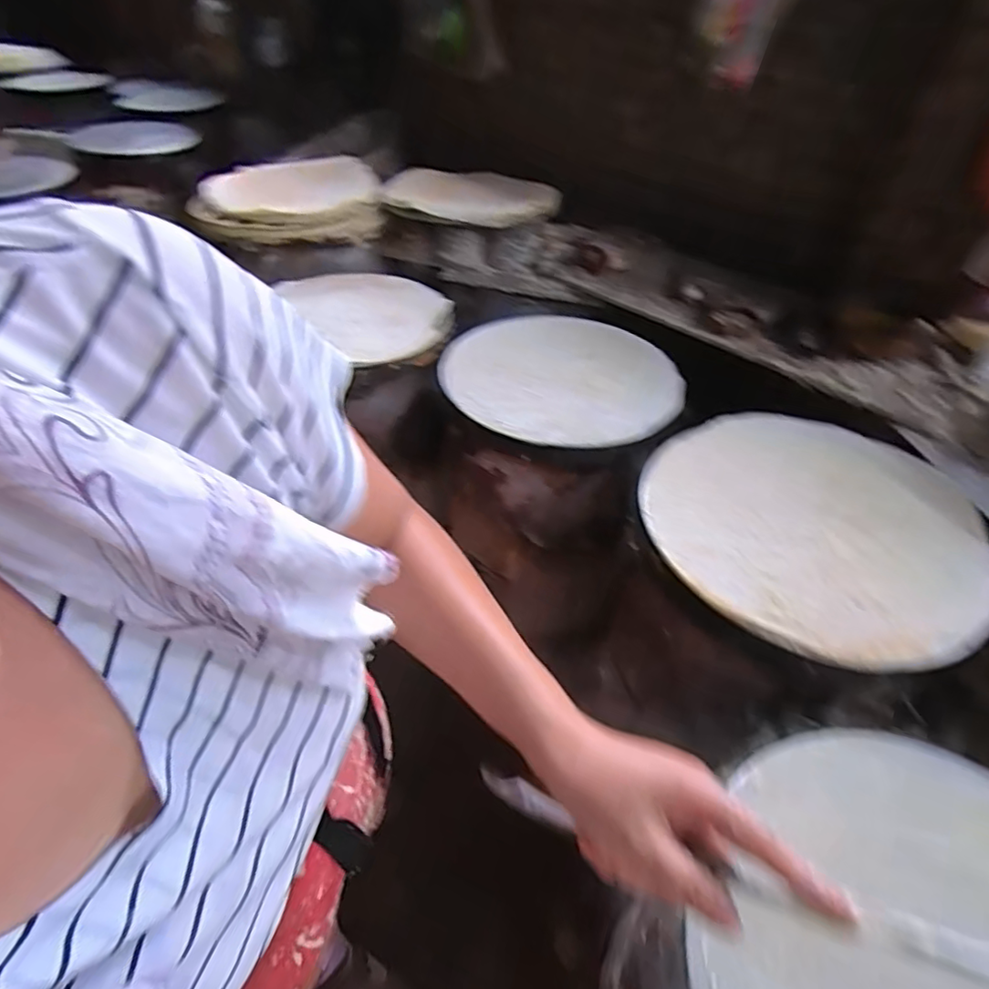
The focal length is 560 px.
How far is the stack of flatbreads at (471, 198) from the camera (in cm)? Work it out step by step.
Endpoints: (382, 190), (560, 207)
True size ~ 38.5 cm
Size in the image = sqrt((560 - 382)**2 + (207 - 190)**2) = 179 px
Distance from the camera = focal length * true size / size in the image = 560 * 38.5 / 179 = 120.4 cm
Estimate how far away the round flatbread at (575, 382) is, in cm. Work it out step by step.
Endpoints: (438, 382), (685, 382)
True size ~ 38.9 cm
Size in the image = 685 - 438 = 247 px
Distance from the camera = focal length * true size / size in the image = 560 * 38.9 / 247 = 88.2 cm
